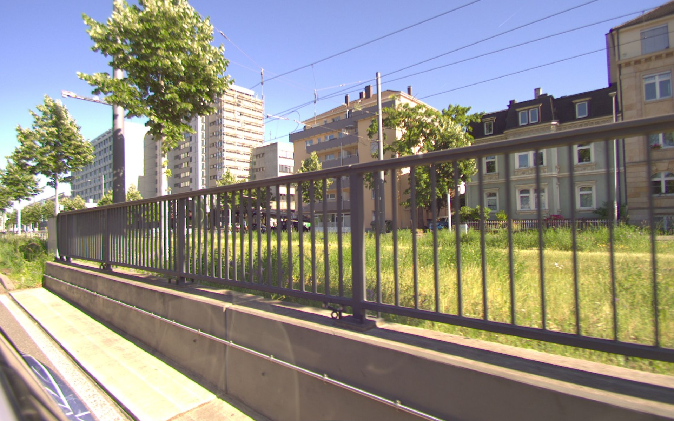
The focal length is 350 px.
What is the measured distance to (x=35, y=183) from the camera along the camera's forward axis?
828 inches

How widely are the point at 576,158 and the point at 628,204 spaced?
35593 millimetres

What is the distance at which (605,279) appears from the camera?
17.1 ft

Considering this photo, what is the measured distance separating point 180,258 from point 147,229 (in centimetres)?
306

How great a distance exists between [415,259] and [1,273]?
409 inches

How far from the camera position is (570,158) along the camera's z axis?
30.7 meters

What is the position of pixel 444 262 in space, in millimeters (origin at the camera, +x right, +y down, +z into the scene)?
(2031, 937, 6282)

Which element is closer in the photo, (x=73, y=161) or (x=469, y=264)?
(x=469, y=264)

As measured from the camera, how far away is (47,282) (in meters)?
7.20

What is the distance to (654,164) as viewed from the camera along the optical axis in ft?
88.5

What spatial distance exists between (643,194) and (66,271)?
1420 inches

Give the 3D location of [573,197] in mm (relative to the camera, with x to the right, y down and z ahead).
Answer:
(21046, -981, 30504)

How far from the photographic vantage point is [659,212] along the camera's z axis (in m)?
26.8

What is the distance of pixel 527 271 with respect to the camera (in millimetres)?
5151

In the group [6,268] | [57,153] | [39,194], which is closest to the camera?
[6,268]

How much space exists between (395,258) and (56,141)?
586 inches

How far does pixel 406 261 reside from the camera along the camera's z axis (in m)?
6.67

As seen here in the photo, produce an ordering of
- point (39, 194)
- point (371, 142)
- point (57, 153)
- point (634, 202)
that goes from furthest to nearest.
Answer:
point (371, 142) → point (39, 194) → point (57, 153) → point (634, 202)

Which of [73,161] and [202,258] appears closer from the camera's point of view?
[202,258]

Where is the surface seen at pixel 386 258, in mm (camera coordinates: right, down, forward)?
(1033, 899, 6574)

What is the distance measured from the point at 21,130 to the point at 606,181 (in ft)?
124

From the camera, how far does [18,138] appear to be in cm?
1272

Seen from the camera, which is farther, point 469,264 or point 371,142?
point 371,142
